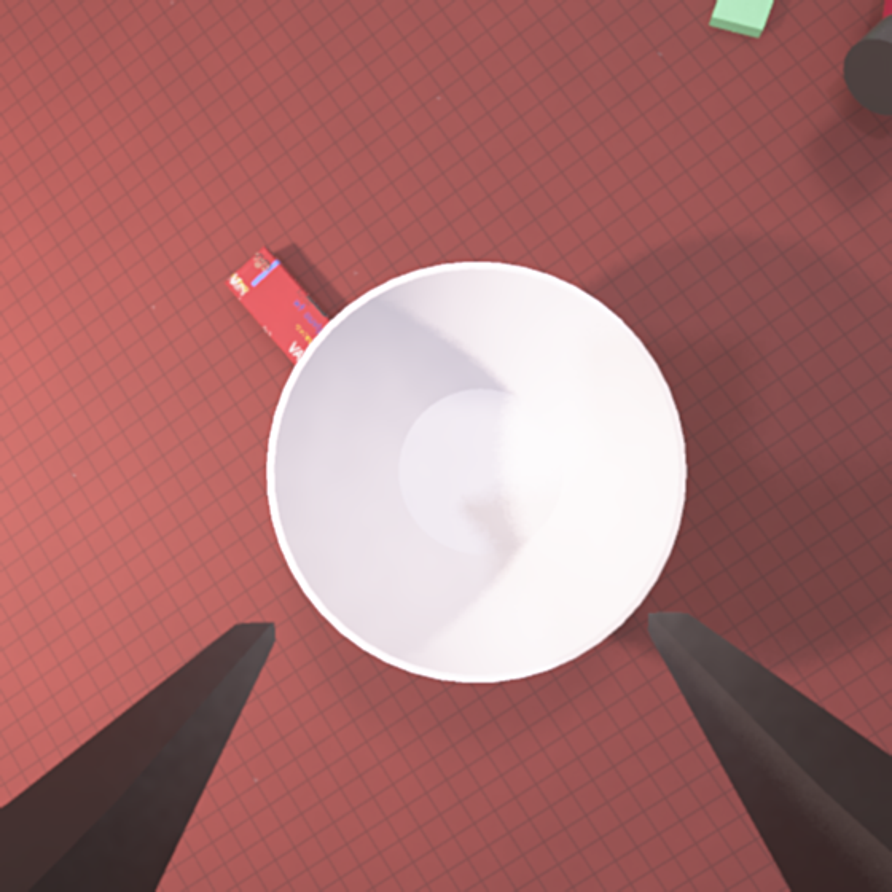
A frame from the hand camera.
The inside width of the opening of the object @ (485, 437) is 13.5cm.
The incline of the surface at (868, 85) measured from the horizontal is 90 degrees.
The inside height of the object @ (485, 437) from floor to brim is 5.4cm.
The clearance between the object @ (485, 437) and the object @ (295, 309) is 3.1cm.
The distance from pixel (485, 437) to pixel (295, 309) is 9.6cm.
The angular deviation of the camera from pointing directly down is 8 degrees.
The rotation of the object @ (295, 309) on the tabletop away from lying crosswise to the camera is 49 degrees.
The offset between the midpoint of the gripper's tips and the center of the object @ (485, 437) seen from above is 3.1cm.
